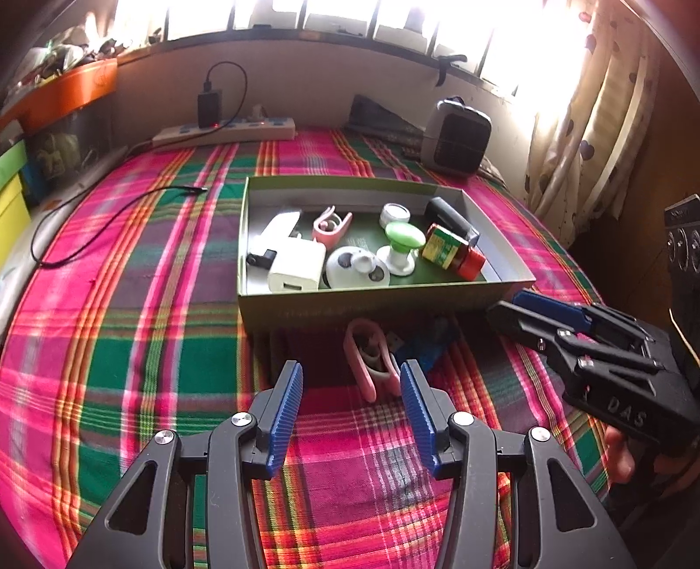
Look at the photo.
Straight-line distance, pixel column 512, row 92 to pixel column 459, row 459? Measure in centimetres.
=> 81.0 cm.
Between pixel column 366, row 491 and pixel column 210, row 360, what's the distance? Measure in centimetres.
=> 11.4 cm.
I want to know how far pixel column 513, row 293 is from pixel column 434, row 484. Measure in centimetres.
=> 17.0 cm.
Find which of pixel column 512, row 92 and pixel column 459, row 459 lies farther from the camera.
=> Pixel column 512, row 92.
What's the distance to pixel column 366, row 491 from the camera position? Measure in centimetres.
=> 11.2 cm.
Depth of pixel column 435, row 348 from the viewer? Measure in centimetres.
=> 16.2 cm.
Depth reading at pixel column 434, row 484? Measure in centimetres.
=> 11.8 cm.
